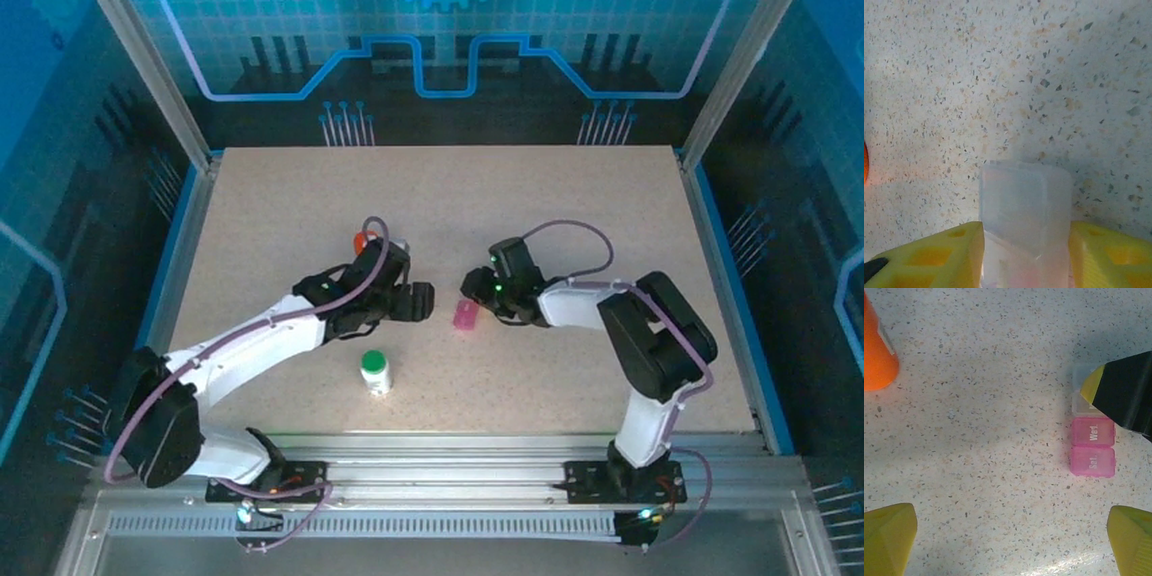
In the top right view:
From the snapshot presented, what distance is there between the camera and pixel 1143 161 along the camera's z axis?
81 mm

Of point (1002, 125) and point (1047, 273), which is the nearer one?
point (1047, 273)

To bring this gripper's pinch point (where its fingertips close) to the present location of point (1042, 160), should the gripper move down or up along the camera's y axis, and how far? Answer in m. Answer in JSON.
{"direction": "up", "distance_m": 0.028}

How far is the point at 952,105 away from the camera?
0.147 m

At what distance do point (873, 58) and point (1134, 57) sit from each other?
217 millimetres

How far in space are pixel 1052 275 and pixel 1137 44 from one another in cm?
9.3

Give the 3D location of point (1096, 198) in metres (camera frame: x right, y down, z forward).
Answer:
(0.035, 0.022, 0.092)

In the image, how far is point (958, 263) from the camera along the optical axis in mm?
63

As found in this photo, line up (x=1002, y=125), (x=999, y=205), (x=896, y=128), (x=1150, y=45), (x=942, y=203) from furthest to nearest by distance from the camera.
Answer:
1. (x=896, y=128)
2. (x=942, y=203)
3. (x=1002, y=125)
4. (x=999, y=205)
5. (x=1150, y=45)

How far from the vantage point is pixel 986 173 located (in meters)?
0.107

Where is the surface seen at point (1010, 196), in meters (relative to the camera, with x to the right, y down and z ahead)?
(0.001, 0.022, 0.097)

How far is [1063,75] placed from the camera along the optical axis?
0.327 feet

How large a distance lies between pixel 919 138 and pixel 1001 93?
0.081m

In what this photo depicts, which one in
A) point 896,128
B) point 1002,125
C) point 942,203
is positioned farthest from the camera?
point 896,128

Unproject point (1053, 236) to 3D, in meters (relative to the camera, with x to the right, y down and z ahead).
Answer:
(0.018, 0.036, 0.089)

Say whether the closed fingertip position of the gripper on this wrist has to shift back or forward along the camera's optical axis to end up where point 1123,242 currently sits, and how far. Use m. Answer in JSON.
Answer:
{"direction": "back", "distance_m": 0.024}

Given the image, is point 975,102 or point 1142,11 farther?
point 975,102

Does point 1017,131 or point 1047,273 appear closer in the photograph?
point 1047,273

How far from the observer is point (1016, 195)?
0.095 m

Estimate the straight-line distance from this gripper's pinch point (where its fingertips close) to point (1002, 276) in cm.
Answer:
2.6

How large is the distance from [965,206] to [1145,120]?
0.108 m

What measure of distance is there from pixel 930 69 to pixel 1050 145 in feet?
0.343

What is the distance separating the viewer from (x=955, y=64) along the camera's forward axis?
144mm

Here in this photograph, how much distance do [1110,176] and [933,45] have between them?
137mm

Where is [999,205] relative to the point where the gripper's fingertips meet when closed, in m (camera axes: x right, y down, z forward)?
(-0.011, -0.009, 0.009)

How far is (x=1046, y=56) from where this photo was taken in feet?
0.343

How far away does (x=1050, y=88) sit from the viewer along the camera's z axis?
10.4 centimetres
